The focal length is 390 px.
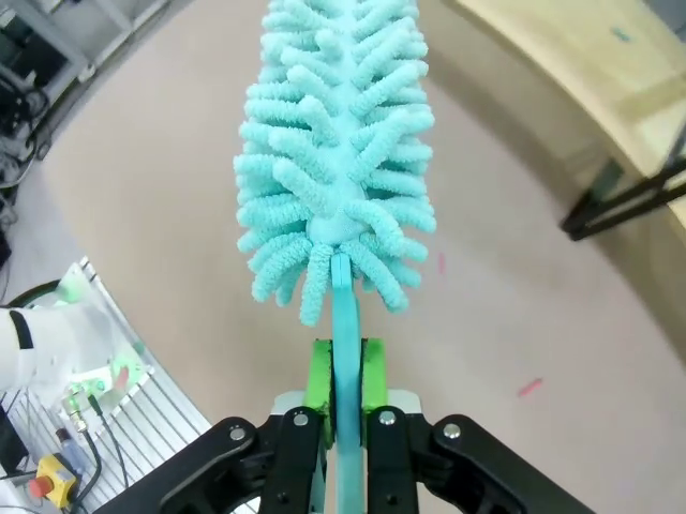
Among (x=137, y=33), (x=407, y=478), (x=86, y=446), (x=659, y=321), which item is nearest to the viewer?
(x=407, y=478)

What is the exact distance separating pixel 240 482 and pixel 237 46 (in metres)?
0.497

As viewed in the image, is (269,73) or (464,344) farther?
(464,344)

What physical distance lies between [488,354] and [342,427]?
0.292 meters

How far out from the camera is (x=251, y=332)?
39.4 centimetres

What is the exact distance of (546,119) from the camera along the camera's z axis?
0.390 meters

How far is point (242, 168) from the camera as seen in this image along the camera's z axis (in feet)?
0.400

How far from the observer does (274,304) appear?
39.5 centimetres

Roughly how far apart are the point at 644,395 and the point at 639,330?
82 mm

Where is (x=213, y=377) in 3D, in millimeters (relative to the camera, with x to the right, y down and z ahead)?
(-140, 122, 392)

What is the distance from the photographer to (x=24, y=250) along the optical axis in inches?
53.64

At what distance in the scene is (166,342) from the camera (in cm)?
40.1

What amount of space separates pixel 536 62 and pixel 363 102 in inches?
8.01

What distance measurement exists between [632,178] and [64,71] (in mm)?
2143

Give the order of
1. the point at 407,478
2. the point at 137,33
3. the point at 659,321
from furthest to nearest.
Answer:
the point at 137,33 > the point at 659,321 > the point at 407,478

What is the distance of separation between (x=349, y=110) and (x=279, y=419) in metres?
0.098

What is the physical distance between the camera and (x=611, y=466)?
33.9 centimetres

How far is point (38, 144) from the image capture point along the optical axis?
1.470 metres

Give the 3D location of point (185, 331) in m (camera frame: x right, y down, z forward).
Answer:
(-0.173, 0.074, 0.400)

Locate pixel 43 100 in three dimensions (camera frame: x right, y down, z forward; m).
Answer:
(-1.421, -0.776, 1.327)

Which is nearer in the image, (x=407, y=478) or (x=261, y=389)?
(x=407, y=478)

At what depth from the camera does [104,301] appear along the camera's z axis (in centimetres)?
55.7

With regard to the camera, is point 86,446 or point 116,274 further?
point 86,446
